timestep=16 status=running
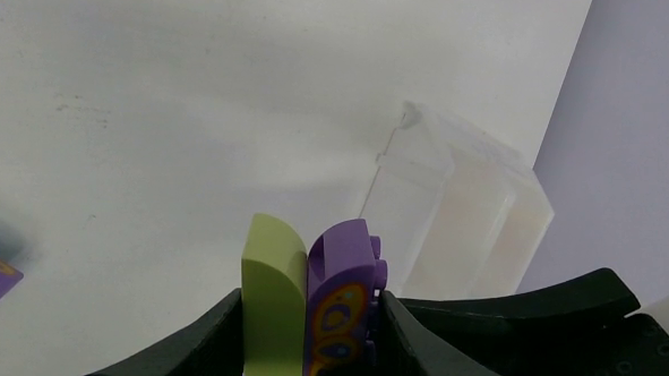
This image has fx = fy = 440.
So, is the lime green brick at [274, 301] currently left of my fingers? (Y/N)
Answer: Y
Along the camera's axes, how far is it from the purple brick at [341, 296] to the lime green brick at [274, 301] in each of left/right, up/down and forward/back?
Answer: left: 2.0 cm, then down: 0.2 cm, then forward: 0.1 cm
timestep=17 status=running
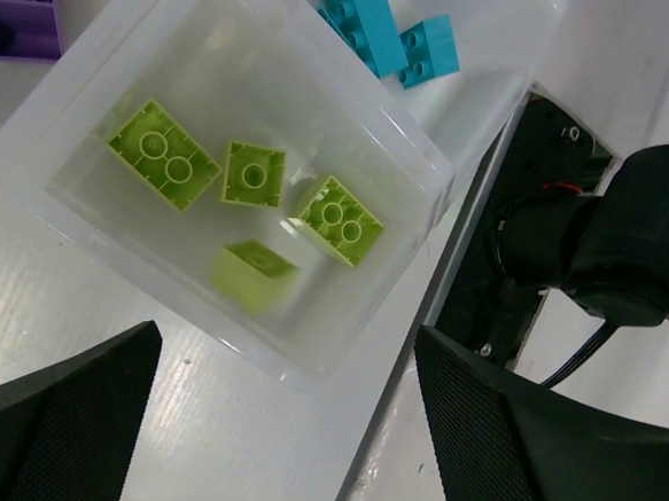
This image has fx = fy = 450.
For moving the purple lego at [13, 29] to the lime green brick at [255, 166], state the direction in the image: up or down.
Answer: down
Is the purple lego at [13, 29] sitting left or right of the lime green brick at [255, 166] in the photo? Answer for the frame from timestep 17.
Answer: left
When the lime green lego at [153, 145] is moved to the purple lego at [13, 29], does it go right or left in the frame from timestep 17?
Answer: left
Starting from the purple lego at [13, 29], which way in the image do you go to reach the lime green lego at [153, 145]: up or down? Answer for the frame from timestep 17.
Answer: down
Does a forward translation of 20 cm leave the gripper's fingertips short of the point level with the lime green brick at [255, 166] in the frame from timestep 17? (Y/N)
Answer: N
